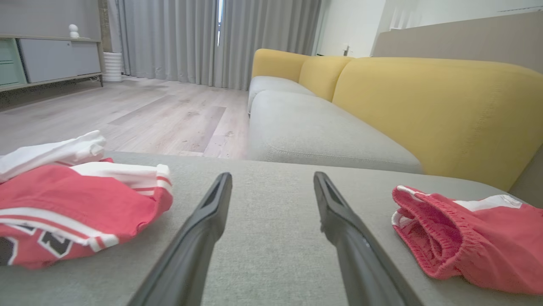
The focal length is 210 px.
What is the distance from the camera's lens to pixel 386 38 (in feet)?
5.081

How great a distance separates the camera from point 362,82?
1.218 metres

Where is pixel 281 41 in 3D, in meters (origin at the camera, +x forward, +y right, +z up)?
(3.331, 0.165, 1.963)

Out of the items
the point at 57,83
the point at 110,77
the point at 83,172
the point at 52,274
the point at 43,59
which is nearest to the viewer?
the point at 52,274

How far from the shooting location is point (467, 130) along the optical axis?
0.603 meters

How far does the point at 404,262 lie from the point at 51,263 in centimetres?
33.7

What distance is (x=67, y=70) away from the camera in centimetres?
184.2

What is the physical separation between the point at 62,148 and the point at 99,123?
153.5 centimetres

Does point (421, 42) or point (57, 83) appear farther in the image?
point (57, 83)

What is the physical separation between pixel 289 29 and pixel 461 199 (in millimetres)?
3621

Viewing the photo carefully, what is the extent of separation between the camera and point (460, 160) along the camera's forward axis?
2.063 feet

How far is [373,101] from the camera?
1.085 m

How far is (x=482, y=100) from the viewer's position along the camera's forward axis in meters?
0.572

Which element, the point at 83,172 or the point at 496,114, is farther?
the point at 496,114

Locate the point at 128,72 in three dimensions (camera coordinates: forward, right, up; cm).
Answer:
(330.8, -234.6, 146.5)

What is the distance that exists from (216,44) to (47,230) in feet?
12.238

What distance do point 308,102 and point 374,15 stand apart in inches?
48.81

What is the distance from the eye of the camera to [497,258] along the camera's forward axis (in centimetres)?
17.8

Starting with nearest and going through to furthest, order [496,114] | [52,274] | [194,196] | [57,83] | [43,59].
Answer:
[52,274] → [194,196] → [496,114] → [43,59] → [57,83]

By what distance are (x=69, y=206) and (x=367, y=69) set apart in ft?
4.540

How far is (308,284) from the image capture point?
0.619 ft

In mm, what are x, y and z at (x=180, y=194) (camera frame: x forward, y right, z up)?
(276, -121, -43)
